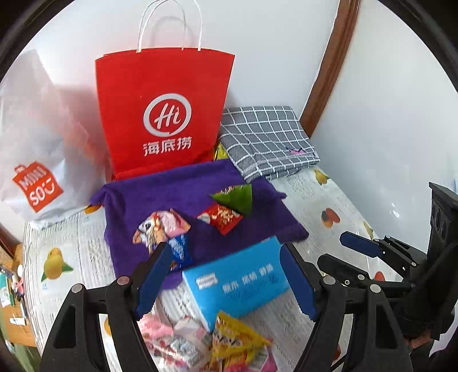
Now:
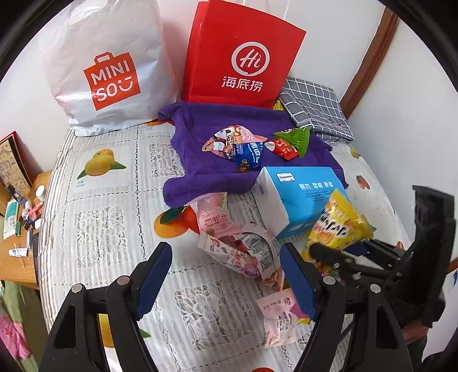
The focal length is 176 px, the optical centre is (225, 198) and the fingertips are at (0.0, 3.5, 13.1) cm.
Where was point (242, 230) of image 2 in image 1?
[173, 330]
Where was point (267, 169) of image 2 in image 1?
[186, 275]
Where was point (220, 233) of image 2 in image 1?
[154, 336]
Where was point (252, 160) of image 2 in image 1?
[175, 257]
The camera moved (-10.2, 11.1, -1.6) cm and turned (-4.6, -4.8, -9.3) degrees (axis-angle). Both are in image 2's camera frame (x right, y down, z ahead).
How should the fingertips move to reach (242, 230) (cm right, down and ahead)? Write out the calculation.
Match in image 1: (173, 330)
Lens distortion: too large to triangulate
Estimated depth ≈ 21.8 cm
Right of the camera = (x - centre x) * depth / focal length = (242 - 225) * 21.8 / 176 = 2.1 cm
Down from the camera = (y - centre y) * depth / focal length = (230 - 198) * 21.8 / 176 = 4.0 cm
Offset = (right, down, depth) - fingertips = (2.1, 4.0, 21.8) - (0.0, 3.5, 13.1) = (2.1, 0.5, 8.7) cm
Would the fingertips close on that exact spot? no
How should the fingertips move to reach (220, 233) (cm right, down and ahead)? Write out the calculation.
Match in image 1: (154, 336)
Lens distortion: too large to triangulate
Estimated depth ≈ 20.9 cm
Right of the camera = (x - centre x) * depth / focal length = (220 - 225) * 20.9 / 176 = -0.6 cm
Down from the camera = (y - centre y) * depth / focal length = (233 - 198) * 20.9 / 176 = 4.2 cm
Offset = (right, down, depth) - fingertips = (-0.6, 4.2, 20.9) - (0.0, 3.5, 13.1) = (-0.6, 0.7, 7.8) cm
Would the fingertips close on that exact spot? no
